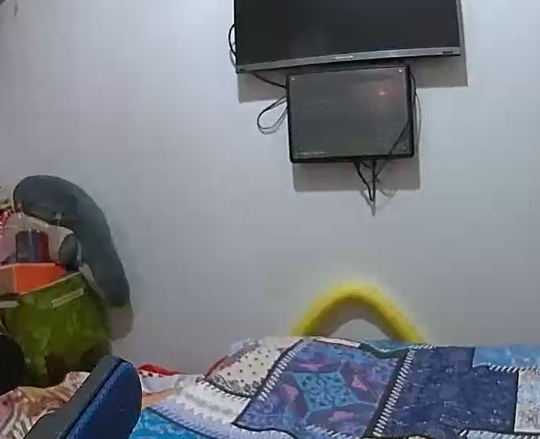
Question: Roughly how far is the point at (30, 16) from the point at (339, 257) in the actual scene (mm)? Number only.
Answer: 1750

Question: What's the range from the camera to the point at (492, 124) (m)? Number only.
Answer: 1.375

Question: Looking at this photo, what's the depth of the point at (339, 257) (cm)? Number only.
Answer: 159.5

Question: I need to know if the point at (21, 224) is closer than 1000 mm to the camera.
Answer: no

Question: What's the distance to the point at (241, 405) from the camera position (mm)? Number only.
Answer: 730

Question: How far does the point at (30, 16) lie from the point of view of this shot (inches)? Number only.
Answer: 74.8

